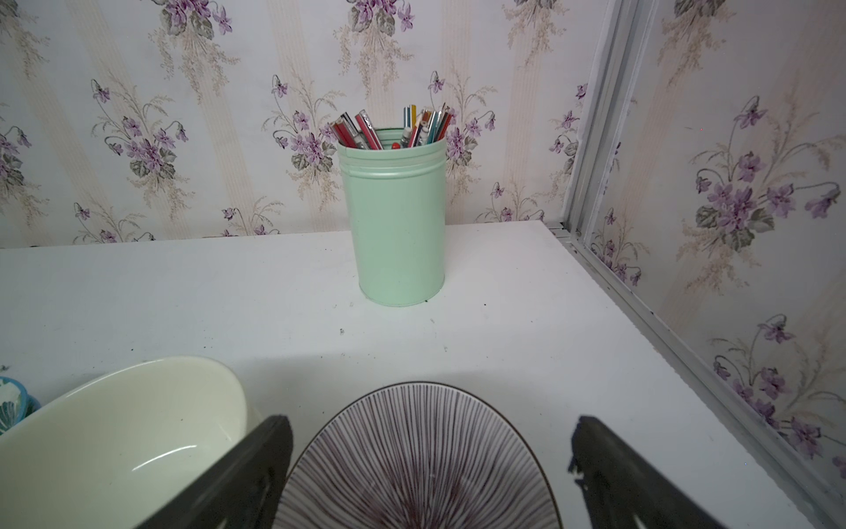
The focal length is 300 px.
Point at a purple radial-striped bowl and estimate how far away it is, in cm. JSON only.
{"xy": [418, 460], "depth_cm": 16.5}
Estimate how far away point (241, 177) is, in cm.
45.8
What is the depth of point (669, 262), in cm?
36.6
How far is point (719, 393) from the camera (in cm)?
28.1
